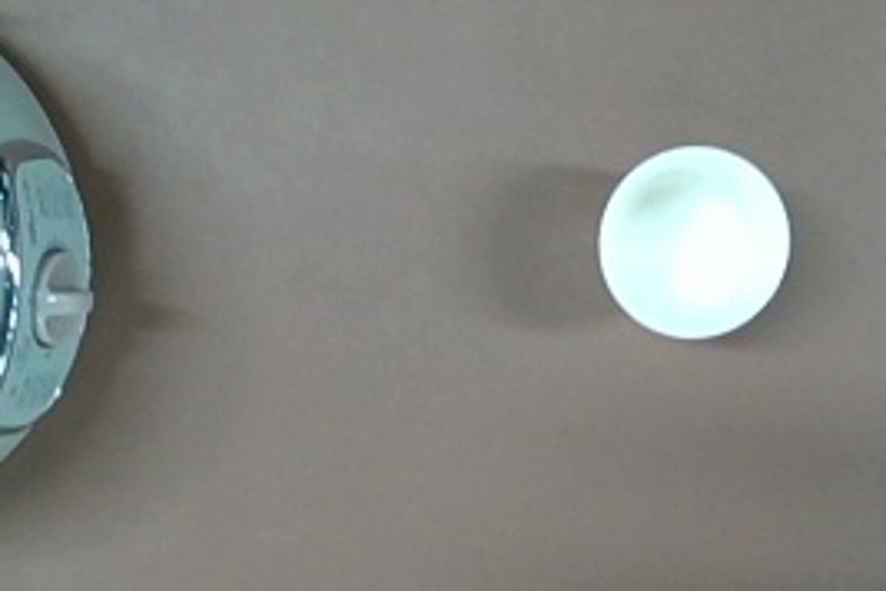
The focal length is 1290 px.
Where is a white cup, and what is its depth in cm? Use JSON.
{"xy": [695, 230], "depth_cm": 55.4}
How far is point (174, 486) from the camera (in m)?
0.63
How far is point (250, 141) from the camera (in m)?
0.60
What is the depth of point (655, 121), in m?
0.60
